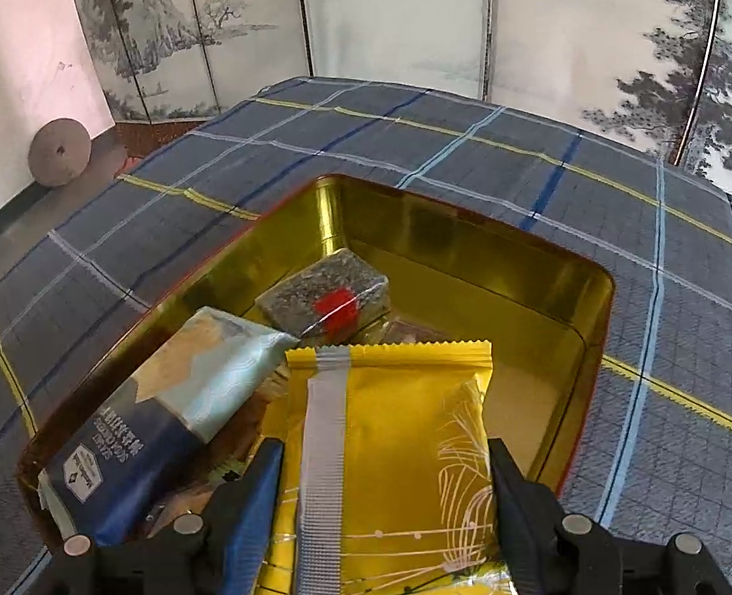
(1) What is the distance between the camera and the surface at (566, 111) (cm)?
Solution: 77.7 centimeters.
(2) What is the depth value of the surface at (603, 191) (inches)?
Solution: 12.0 inches.
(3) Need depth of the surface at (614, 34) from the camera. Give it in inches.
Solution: 22.9 inches.
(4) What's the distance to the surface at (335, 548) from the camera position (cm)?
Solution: 7.9 centimeters.
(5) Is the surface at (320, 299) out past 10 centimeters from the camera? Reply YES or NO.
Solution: YES.
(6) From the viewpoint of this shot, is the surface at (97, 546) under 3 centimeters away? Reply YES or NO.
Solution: NO.
